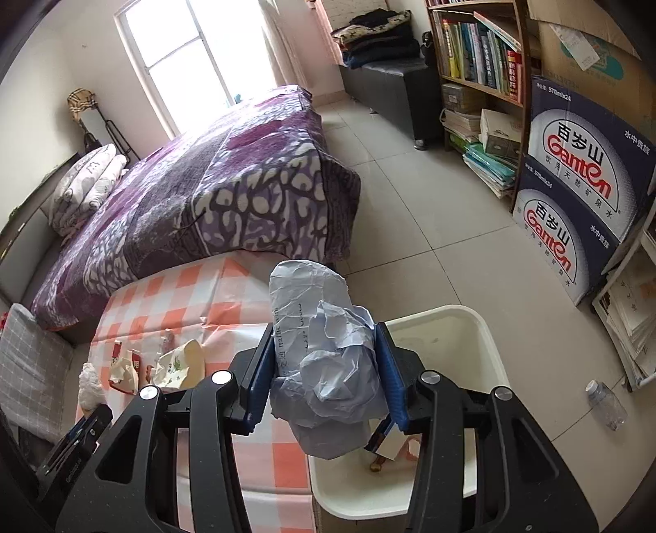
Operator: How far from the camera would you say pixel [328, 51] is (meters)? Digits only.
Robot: 1.606
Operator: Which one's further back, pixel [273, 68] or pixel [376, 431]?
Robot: pixel [273, 68]
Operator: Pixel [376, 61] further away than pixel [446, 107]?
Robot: yes
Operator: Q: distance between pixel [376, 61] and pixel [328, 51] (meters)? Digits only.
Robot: 0.876
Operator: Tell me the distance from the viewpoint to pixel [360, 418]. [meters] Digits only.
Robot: 0.083
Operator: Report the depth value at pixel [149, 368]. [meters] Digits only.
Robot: 0.318
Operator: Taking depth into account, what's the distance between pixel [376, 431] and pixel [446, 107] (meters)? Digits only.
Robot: 1.100
